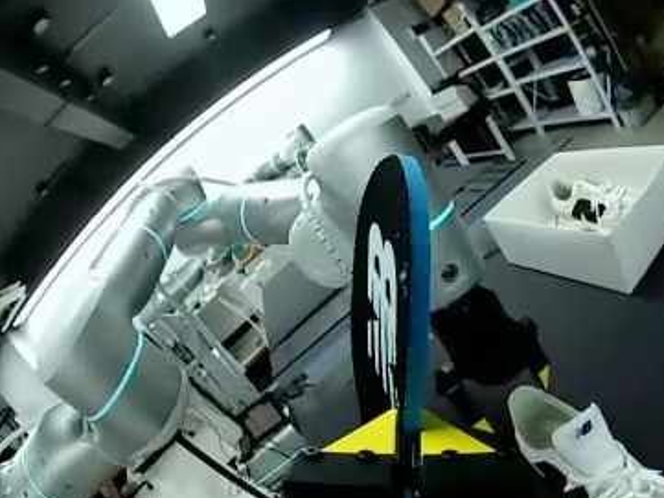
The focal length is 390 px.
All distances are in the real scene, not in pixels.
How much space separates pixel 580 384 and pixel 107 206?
16.920 ft

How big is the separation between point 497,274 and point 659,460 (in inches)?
24.83

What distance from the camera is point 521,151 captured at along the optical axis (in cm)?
377.2

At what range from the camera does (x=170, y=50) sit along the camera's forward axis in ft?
12.563

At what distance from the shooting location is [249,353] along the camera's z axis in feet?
13.078

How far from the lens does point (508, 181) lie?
1386 millimetres

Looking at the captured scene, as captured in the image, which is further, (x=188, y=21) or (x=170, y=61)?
(x=170, y=61)

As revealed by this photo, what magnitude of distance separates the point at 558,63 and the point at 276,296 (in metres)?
3.577

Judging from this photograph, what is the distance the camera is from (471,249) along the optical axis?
343mm

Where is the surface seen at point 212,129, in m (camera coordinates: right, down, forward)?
(-1.541, -1.481, 4.542)

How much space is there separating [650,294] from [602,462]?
0.361m

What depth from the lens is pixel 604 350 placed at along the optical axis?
1.601ft

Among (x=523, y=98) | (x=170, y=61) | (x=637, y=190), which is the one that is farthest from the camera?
(x=170, y=61)

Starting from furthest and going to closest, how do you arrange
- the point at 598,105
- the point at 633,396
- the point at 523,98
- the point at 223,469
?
the point at 523,98 > the point at 598,105 > the point at 223,469 > the point at 633,396

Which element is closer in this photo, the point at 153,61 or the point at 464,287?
the point at 464,287

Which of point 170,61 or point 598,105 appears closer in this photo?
point 598,105

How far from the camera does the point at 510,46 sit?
3325 mm

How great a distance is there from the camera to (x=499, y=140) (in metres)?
3.600

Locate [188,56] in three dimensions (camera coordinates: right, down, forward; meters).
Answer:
(-1.927, -2.423, 4.259)

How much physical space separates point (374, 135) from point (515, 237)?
1.913 feet

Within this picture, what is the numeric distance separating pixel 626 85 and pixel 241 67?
4.263 meters

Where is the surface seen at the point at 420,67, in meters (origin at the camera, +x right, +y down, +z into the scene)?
(1.069, -2.431, 4.627)

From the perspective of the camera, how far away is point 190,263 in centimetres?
182.7
